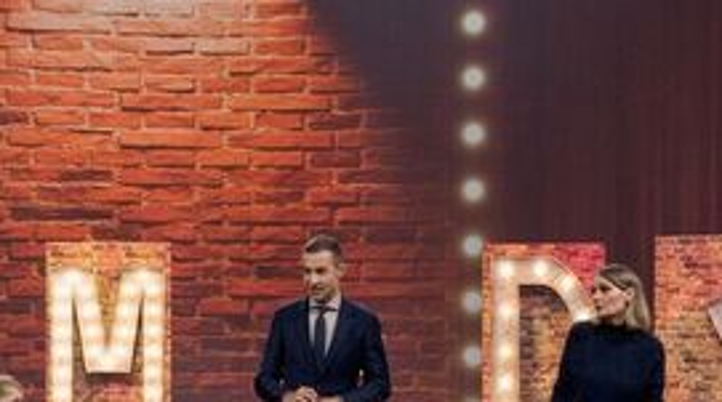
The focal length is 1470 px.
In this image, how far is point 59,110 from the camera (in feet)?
37.3

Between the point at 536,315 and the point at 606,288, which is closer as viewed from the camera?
the point at 606,288

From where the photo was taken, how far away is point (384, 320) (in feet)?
38.1

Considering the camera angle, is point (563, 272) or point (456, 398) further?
point (456, 398)

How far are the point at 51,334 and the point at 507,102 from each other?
14.1 ft

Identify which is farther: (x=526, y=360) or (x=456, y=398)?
(x=456, y=398)

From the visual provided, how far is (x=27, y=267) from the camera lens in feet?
37.0

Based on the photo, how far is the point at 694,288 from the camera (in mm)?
8829

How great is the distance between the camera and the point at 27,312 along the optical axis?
11.3 metres

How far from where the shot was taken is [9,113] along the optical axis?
37.0ft

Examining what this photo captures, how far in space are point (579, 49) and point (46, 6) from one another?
13.6 feet

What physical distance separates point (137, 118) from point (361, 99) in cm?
177

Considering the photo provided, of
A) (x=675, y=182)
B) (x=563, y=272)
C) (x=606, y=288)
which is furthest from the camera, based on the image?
(x=675, y=182)

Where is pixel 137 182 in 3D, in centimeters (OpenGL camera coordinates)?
(-175, 15, -1146)

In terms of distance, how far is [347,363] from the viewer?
5.58 metres

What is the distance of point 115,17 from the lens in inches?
453

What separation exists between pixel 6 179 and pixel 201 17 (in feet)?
6.50

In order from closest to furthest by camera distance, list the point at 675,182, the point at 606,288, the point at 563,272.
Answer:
the point at 606,288 < the point at 563,272 < the point at 675,182

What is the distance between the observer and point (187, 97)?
1156 centimetres

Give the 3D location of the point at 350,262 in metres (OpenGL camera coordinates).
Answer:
(-0.09, -0.49, -11.63)

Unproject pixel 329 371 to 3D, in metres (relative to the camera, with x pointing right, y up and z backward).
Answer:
(-0.12, -0.65, -5.58)

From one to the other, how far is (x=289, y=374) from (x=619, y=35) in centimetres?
665

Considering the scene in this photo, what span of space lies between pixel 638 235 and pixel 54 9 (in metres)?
4.83
